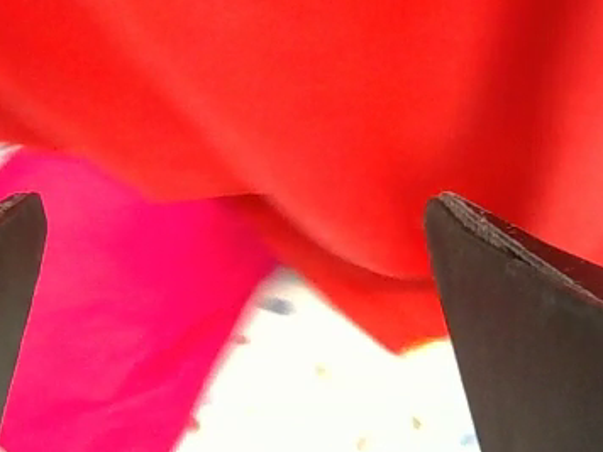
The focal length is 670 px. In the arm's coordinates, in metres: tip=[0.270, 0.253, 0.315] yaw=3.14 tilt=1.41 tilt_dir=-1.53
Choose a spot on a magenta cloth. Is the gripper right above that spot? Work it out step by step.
Magenta cloth: at (146, 286)
Going straight down, the gripper lands at: (364, 400)
Error right in the picture ~ -0.138 m
Error up in the picture ~ 0.075 m
Picture right, in the arm's axes = (cos(yaw), sin(yaw)) = (cos(3.14), sin(3.14)) = (-1.000, 0.002)
Picture up, in the arm's axes = (-sin(yaw), cos(yaw)) = (-0.002, -1.000)
Move = error right * picture right + error up * picture up = -0.138 * (-1.000, 0.002) + 0.075 * (-0.002, -1.000) = (0.138, -0.075) m
Goal = tip + move = (0.270, 0.253) + (0.138, -0.075) = (0.408, 0.178) m
Distance to move = sqrt(0.138**2 + (-0.075)**2) = 0.157 m
Lined up (within 0.02 m)? 0.157 >= 0.02, so no
